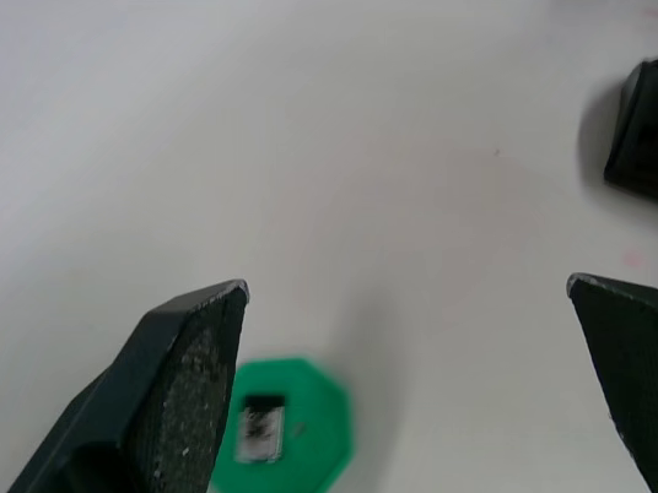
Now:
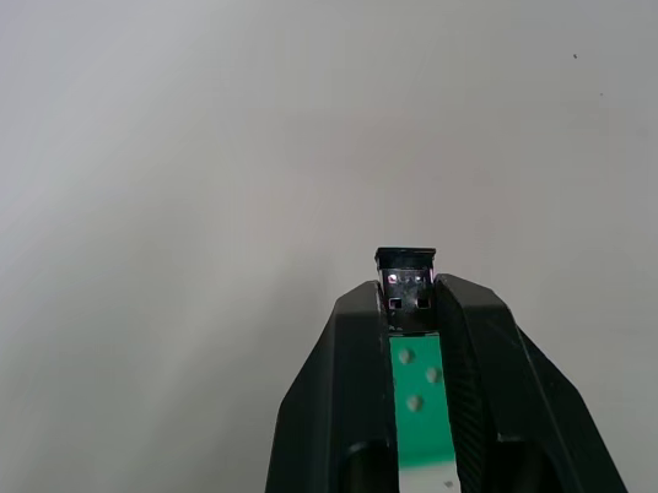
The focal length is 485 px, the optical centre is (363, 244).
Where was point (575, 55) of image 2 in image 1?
[497, 151]
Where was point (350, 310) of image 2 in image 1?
on the gripper
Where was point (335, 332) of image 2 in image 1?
on the gripper
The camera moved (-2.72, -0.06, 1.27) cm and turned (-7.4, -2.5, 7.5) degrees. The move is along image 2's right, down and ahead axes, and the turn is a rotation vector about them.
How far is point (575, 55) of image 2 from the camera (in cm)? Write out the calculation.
In image 1: (497, 151)
Lens distortion: small
Corrected for the turn = (497, 151) rotated by (7.4, 2.5, -7.5) degrees = (507, 63)
Shift in x = 507 - 575 = -68 px
Pixels from centre = 507 - 363 = 144 px
Depth = (focal length * move right - pixels from centre * move ahead) / shift = (485 * (-2.72) - 144 * 1.27) / (-68) = (-1319.2 - 182.88) / (-68) = -1502.08 / (-68) = 22.1 cm
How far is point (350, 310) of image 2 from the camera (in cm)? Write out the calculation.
In image 1: it moves with the camera, so can't triangulate
Estimated depth: about 7.9 cm
